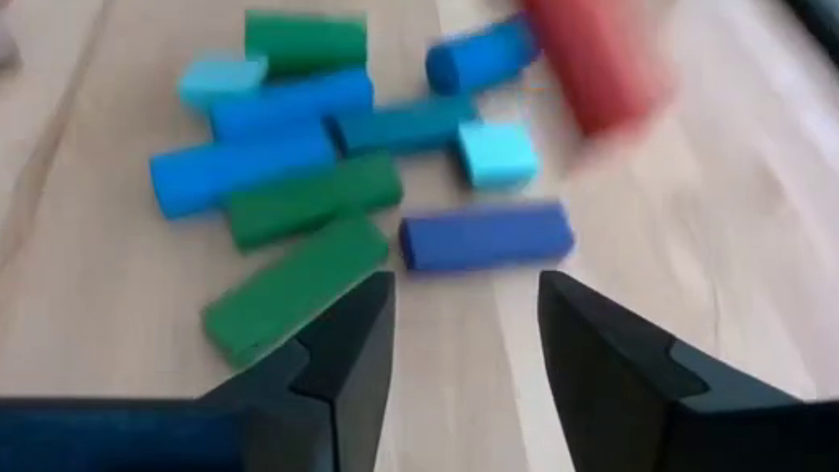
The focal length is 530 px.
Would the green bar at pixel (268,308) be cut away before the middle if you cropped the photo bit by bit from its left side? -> yes
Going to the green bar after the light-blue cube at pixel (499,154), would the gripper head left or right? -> left
